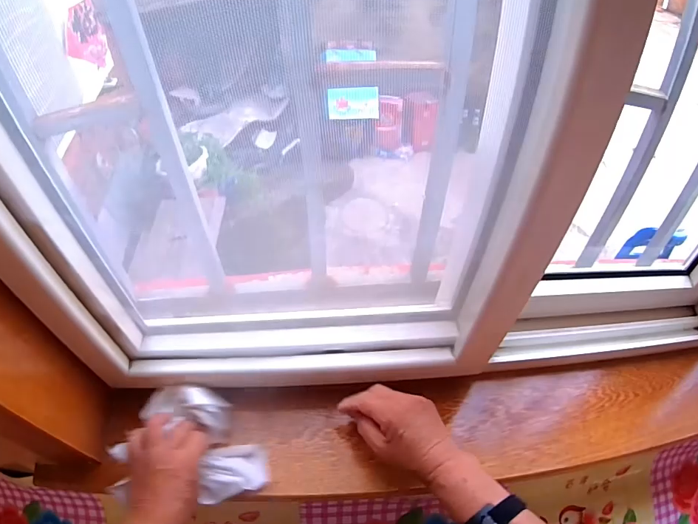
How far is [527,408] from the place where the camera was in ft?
1.69

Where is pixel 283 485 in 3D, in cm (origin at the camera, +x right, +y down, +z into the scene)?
(-6.4, 24.1, 44.7)

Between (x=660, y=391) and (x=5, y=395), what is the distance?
31.21 inches

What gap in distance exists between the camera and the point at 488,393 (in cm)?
53.0

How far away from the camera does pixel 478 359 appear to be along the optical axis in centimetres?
48.2

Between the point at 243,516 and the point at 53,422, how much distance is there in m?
0.33

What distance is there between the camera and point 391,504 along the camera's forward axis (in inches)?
23.07

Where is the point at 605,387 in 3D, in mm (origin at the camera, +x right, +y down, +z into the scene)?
(357, 154, 531)

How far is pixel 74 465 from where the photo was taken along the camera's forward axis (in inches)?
17.54

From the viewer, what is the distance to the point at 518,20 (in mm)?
257

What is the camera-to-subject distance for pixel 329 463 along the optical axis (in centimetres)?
47.1

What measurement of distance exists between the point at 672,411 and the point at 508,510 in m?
0.37

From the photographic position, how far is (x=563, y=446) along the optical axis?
18.91 inches

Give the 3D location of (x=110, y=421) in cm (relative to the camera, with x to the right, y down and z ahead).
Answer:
(-29.5, 19.9, 48.9)

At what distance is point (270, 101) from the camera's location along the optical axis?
2.62 m
